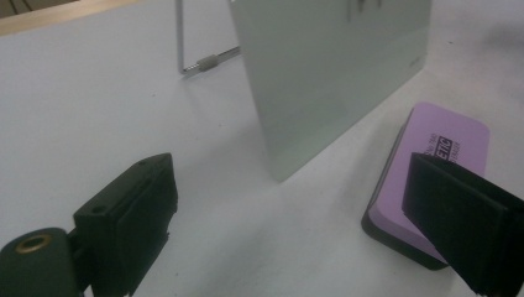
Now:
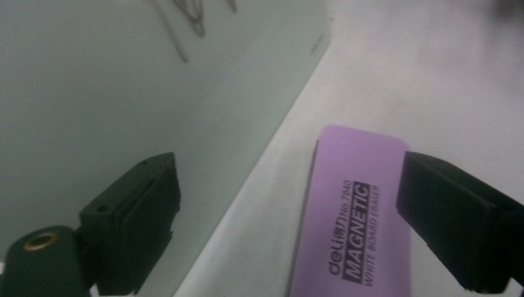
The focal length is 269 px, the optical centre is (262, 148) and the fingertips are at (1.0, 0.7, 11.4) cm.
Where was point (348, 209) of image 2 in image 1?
[433, 149]
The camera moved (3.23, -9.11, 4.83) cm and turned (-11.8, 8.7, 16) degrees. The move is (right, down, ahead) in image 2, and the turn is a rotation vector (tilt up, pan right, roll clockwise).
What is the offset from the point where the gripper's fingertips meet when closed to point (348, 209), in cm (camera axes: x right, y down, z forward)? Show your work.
Match in image 1: (433, 149)
Lens distortion: small
With the camera's turn undone = (433, 149) rotated by (11.8, -8.7, -16) degrees = (372, 55)
Disparity in y = 55 − 209 = -154 px
Pixels from centre = 55 − 148 = -93 px
Depth = (focal length × move down − pixels from centre × move ahead) ÷ disparity = (269 × (-9.11) − (-93) × 4.83) ÷ (-154) = (-2450.59 − (-449.19)) ÷ (-154) = -2001.4 ÷ (-154) = 13.0 cm
Right of the camera = (x − centre x) × depth ÷ focal length = (348 − 262) × 13.0 ÷ 269 = 4.2 cm
Down from the camera = (y − centre y) × depth ÷ focal length = (209 − 148) × 13.0 ÷ 269 = 2.9 cm
Offset = (right, down, depth) − fingertips = (4.2, 2.9, 13.0) − (1.0, 0.7, 11.4) = (3.2, 2.2, 1.6) cm
Between the fingers? no
